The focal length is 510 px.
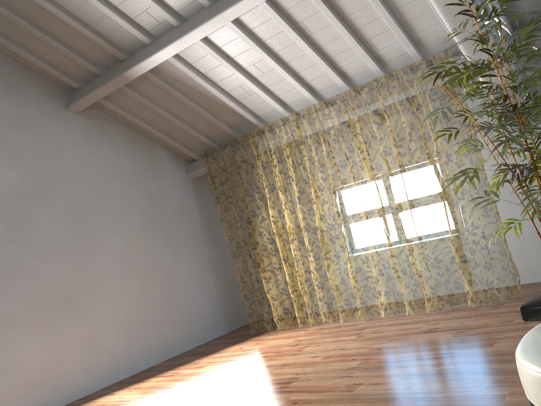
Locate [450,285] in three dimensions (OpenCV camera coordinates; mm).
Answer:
(4376, 1998, 12597)

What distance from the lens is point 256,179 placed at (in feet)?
55.8

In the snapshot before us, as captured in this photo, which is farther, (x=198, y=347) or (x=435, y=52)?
(x=198, y=347)

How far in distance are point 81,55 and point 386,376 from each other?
4.50 metres

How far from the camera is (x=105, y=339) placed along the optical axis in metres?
5.78

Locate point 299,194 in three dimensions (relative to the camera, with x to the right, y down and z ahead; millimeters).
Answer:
(904, -250, 15761)

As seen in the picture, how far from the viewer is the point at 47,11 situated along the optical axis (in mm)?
5049

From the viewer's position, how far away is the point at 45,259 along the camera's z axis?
5.43 m

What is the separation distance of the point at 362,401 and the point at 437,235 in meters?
10.3

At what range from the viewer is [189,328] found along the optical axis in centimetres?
683

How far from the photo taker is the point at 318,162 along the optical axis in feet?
50.0

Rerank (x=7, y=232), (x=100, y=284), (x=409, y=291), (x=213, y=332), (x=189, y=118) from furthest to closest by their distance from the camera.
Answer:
(x=409, y=291), (x=213, y=332), (x=189, y=118), (x=100, y=284), (x=7, y=232)

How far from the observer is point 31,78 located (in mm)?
5821

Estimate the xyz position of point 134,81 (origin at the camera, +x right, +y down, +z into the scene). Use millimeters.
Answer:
(-1602, -1431, 5998)

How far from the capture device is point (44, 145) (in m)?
5.74

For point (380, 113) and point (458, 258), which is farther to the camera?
point (458, 258)

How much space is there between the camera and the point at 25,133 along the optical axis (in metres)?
5.60

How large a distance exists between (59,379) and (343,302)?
34.5 feet

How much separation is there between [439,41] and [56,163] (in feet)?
14.4

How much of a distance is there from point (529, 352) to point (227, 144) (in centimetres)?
1473

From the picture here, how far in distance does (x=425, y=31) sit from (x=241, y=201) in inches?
504

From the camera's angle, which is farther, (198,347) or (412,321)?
(198,347)

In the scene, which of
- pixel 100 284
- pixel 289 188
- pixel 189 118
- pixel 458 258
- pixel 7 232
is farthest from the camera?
pixel 458 258
